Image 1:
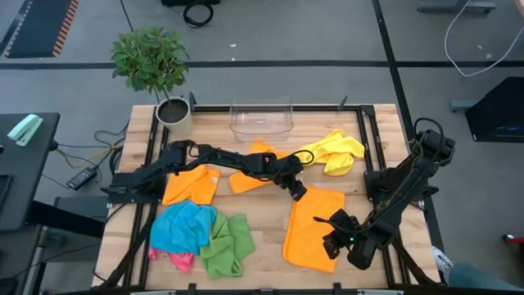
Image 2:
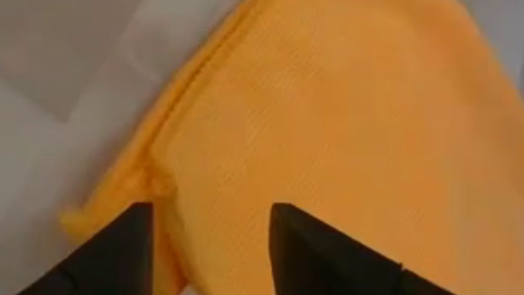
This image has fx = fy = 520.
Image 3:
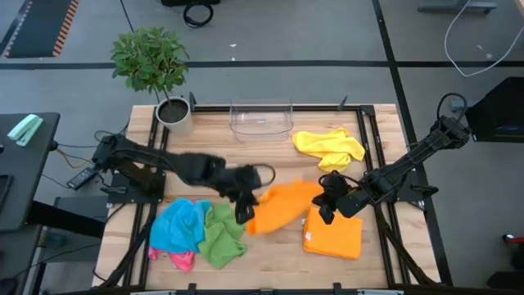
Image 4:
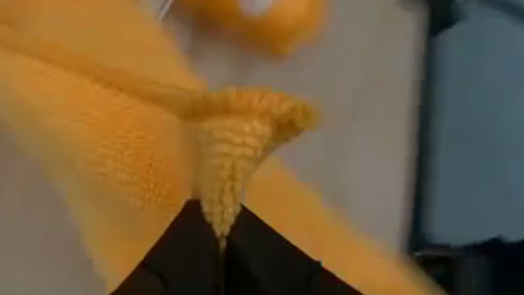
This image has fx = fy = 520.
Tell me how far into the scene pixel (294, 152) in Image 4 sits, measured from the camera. about 0.380 m
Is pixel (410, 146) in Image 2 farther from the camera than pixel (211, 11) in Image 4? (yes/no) no
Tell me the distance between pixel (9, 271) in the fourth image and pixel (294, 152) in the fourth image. about 0.206 m
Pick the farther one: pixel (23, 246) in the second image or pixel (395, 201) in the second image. pixel (395, 201) in the second image
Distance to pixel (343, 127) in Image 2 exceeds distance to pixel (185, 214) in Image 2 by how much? about 0.048 m
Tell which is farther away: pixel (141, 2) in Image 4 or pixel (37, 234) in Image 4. pixel (141, 2) in Image 4
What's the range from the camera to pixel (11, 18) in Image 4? about 0.271 m
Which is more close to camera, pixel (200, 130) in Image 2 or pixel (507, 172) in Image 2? pixel (200, 130) in Image 2
